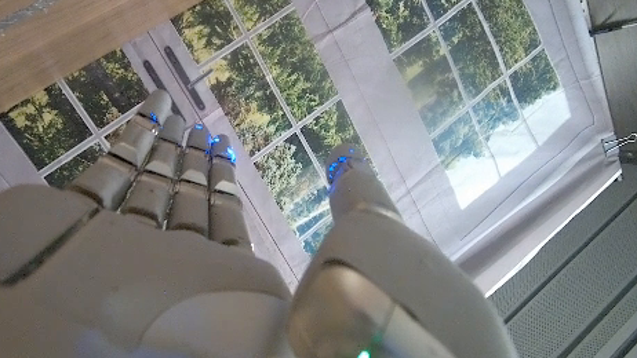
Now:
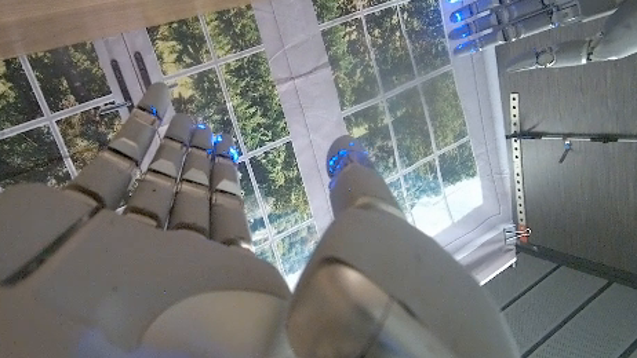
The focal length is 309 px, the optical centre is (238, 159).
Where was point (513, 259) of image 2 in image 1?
[618, 171]
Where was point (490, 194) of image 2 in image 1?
[578, 105]
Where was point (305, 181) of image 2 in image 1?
[363, 138]
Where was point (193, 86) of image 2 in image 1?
[229, 67]
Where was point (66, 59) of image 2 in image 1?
[101, 73]
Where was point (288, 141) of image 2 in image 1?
[338, 100]
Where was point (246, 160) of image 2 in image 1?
[297, 131]
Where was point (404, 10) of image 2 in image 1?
out of view
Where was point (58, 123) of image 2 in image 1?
[107, 138]
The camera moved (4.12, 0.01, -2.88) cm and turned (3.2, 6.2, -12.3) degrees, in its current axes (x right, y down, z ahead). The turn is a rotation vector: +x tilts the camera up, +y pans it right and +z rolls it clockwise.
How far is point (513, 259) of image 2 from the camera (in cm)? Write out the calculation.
In image 1: (618, 171)
Lens distortion: small, but non-square pixels can throw off triangulation
Depth ~ 97.2 cm
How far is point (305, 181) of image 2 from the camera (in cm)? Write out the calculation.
In image 1: (363, 138)
Lens distortion: small
Without the rotation = (363, 138) rotated by (-3.2, -6.2, 12.3) degrees = (326, 178)
Shift in x = 326 - 305 = 21 px
Pixels from centre = 326 - 238 = 88 px
Depth = (focal length * move right - pixels from centre * move ahead) / shift = (309 * 4.12 - 88 * (-2.88)) / 21 = (1273.08 - (-253.44)) / 21 = 1526.52 / 21 = 72.7 cm
